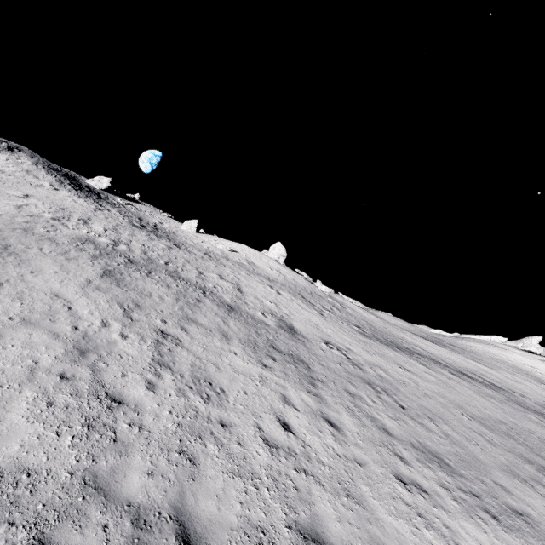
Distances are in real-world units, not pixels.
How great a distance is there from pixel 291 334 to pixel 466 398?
12280mm

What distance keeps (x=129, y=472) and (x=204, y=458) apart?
5.09 feet

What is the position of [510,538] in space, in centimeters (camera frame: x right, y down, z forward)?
(638, 714, 731)

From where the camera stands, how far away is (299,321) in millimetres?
19984

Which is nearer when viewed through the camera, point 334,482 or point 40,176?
point 334,482

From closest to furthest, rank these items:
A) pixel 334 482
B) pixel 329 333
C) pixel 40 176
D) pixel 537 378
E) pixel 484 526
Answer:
pixel 334 482 → pixel 484 526 → pixel 329 333 → pixel 40 176 → pixel 537 378

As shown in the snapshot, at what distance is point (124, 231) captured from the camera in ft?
81.9

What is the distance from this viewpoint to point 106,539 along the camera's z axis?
4012 millimetres

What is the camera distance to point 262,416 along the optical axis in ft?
26.9

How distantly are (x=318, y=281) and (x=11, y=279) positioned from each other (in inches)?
1912

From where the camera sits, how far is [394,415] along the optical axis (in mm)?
11586

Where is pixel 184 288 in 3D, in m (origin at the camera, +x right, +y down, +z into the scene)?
(-5.44, 0.97, 16.81)

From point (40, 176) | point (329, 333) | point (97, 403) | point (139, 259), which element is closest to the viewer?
point (97, 403)

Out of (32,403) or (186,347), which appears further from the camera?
(186,347)

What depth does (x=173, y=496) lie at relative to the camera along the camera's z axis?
198 inches

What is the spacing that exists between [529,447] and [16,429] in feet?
68.1

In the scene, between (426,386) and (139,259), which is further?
(139,259)

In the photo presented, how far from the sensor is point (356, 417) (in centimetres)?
1021

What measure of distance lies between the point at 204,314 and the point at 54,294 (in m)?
6.24

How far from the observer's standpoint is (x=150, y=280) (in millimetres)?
15727

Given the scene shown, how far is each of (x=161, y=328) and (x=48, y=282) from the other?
15.7 feet

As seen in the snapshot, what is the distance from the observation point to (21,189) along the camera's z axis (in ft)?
77.3

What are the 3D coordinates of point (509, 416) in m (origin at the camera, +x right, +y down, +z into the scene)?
(15.28, 9.30, 17.56)
